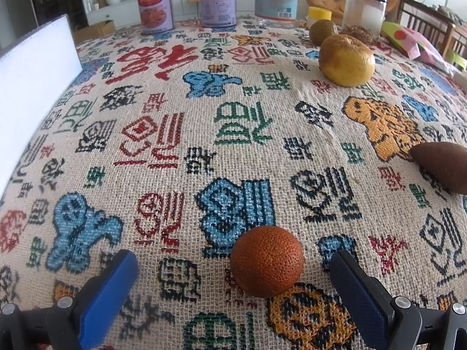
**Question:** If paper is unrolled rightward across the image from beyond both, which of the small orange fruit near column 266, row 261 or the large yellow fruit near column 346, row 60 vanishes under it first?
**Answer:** the small orange fruit

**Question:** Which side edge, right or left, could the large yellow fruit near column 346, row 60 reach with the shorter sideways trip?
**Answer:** right

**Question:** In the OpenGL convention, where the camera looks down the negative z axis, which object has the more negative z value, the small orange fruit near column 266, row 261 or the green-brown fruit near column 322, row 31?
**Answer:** the green-brown fruit

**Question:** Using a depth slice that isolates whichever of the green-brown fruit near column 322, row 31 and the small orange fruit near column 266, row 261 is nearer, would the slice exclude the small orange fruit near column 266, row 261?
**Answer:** no

